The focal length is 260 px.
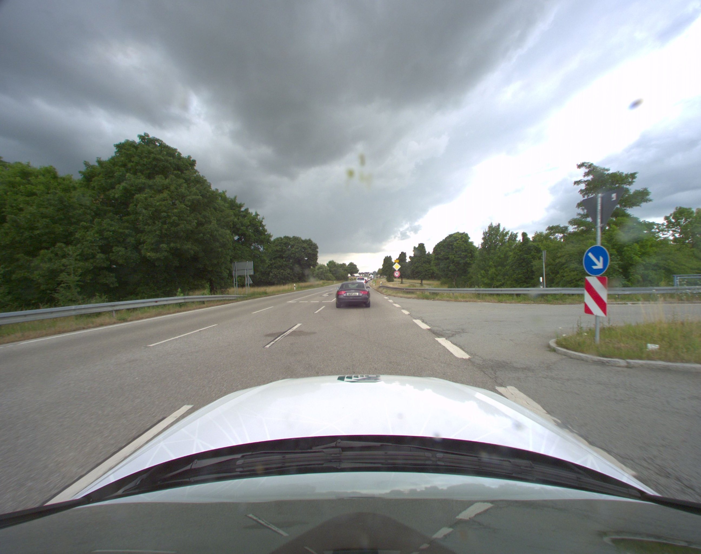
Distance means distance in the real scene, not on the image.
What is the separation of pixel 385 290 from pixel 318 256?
3050cm

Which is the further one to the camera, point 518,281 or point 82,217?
point 518,281

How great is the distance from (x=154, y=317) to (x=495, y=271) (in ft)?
112

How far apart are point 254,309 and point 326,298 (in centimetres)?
798

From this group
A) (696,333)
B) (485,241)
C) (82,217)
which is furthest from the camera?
(485,241)

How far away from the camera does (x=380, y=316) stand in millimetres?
10328

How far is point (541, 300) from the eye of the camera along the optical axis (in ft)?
45.6

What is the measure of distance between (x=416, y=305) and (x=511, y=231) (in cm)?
2626

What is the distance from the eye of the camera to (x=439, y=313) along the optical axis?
35.1 ft

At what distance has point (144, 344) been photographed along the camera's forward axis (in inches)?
249

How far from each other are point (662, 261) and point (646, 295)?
13.8 feet

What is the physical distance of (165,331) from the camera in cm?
805

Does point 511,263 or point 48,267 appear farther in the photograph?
point 511,263

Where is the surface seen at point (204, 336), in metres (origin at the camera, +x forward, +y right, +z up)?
(7.15, -4.11, -1.63)

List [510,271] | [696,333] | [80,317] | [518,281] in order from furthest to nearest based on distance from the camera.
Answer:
1. [510,271]
2. [518,281]
3. [80,317]
4. [696,333]

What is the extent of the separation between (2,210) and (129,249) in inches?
378

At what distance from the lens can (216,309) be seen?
14338mm

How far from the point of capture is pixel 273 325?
28.8ft

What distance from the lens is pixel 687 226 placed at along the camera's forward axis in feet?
87.8

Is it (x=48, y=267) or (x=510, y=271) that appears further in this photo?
(x=510, y=271)

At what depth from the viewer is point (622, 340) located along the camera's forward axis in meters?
5.02

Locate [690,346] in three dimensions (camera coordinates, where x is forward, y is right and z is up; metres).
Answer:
(4.47, 5.70, -1.19)

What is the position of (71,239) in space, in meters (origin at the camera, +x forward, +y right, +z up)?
(14.78, -15.98, 1.98)
